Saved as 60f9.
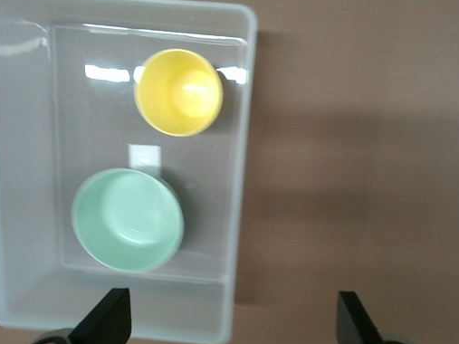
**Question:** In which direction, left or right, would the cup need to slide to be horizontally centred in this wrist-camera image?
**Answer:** right

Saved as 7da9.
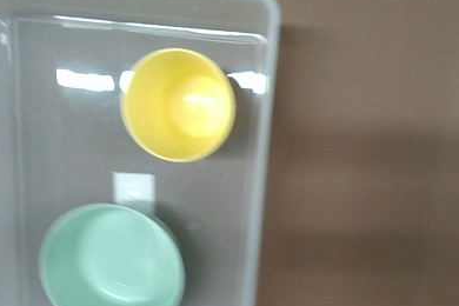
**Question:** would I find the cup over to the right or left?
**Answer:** left

